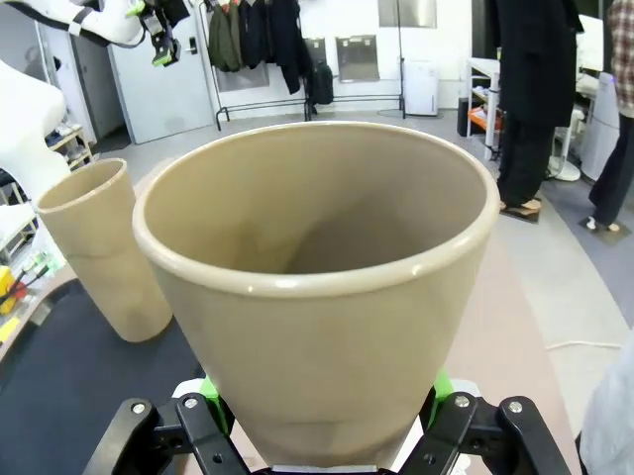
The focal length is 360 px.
**Question:** Answer this for the image: the spot at pixel (558, 204) closer to the camera than the spot at pixel (160, 112)?
**Answer:** yes

**Question:** Answer this for the image: the spot at pixel (323, 371) closer to the camera than the spot at pixel (431, 410)?
**Answer:** yes

**Question:** Answer this for the image: the spot at pixel (222, 350) closer to the camera than the spot at pixel (373, 114)?
**Answer:** yes

**Question:** Depth of the spot at pixel (226, 358) from the viewer?
**Answer:** 0.070 meters

